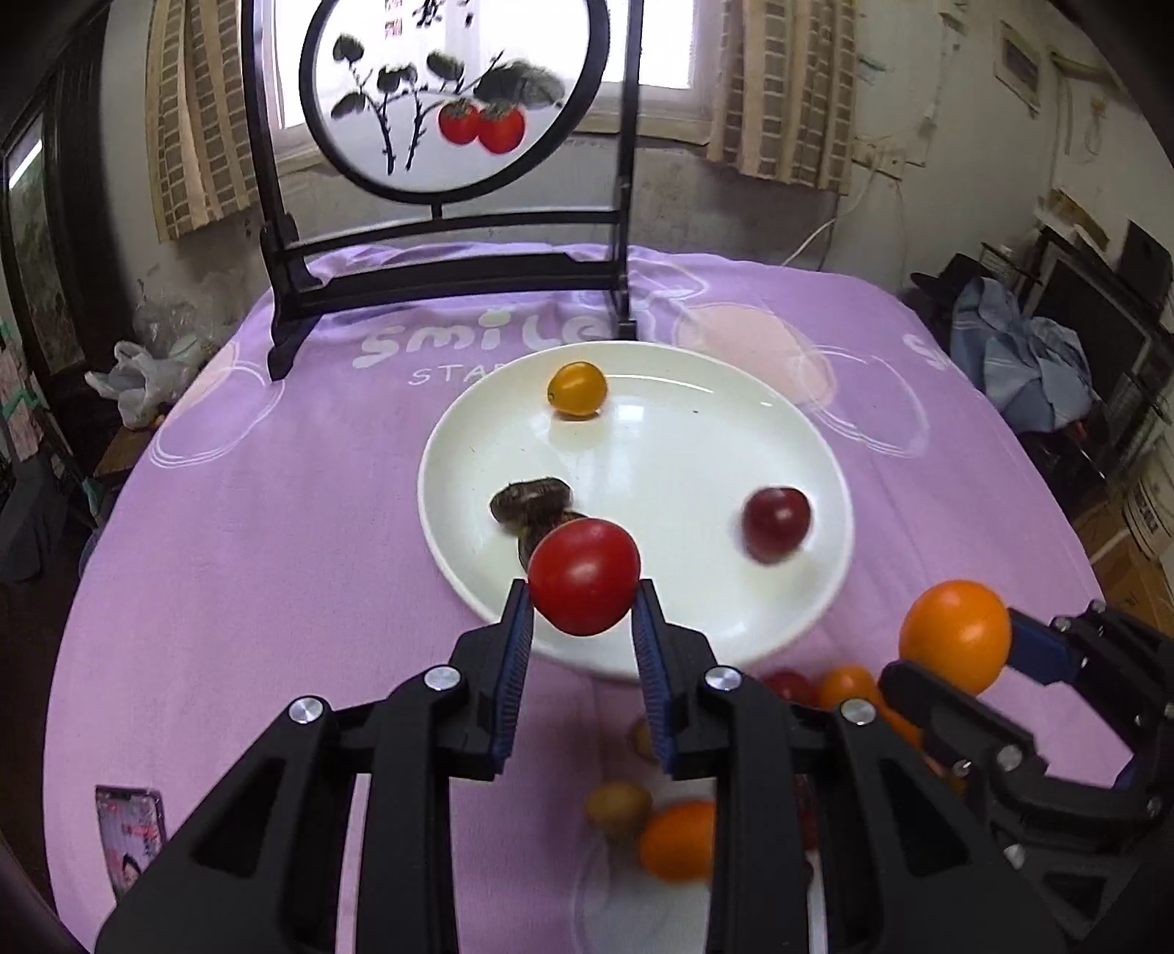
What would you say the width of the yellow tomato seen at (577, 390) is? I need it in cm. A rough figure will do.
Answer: 4 cm.
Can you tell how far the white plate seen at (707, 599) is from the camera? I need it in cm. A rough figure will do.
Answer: 23 cm.
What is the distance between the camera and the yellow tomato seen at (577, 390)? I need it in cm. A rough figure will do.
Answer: 30 cm.
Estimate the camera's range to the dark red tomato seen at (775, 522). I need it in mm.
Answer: 221 mm.
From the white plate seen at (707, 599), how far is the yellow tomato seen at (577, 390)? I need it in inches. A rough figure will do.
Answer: 6 in.
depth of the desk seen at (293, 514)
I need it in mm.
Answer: 253 mm.
